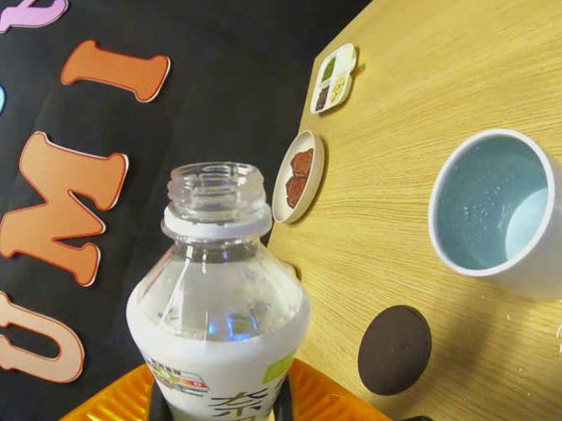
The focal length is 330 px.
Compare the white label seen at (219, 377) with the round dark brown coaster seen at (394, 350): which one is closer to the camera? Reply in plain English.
Of the round dark brown coaster seen at (394, 350) and the white label seen at (219, 377), the one nearer the lens is the white label.

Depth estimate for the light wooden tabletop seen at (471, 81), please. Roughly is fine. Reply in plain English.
The camera sees the light wooden tabletop seen at (471, 81) at a depth of 26 centimetres.

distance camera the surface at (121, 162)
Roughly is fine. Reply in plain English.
The surface at (121, 162) appears at a camera distance of 69 centimetres.

